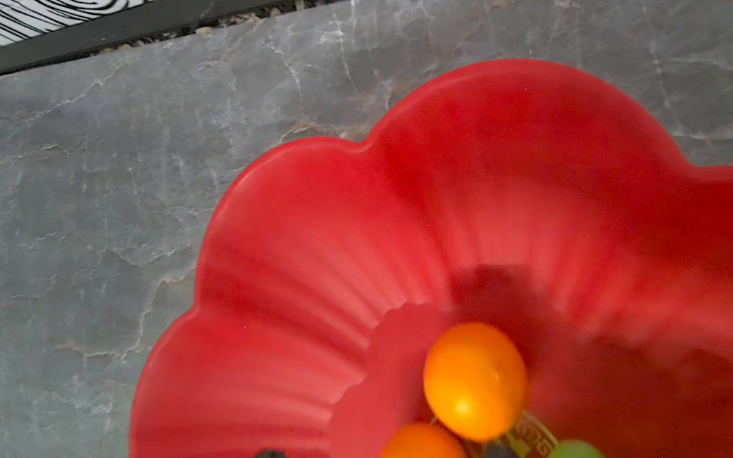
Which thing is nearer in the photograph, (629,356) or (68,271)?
(629,356)

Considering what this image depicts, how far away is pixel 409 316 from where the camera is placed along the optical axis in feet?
0.62

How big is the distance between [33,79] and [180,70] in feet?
0.50

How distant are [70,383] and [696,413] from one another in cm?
32.0

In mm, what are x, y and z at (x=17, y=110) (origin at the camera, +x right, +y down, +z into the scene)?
(-253, -82, 349)

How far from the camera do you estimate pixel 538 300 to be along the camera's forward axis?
16.4 cm

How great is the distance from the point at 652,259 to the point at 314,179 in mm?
104

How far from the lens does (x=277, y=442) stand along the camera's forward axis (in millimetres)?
201

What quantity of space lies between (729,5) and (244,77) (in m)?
0.20

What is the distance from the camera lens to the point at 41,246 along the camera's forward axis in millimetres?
322

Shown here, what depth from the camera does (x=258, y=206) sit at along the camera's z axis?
0.558 ft

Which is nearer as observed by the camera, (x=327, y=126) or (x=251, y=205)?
(x=251, y=205)

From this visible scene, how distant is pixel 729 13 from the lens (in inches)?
5.64

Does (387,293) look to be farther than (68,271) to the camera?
No

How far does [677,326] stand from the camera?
0.14 meters

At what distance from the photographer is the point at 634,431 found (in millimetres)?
150

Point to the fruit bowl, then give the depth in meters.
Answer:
[672,234], 0.119 meters

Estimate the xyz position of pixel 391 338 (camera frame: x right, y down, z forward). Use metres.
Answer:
(0.010, 0.041, 0.192)
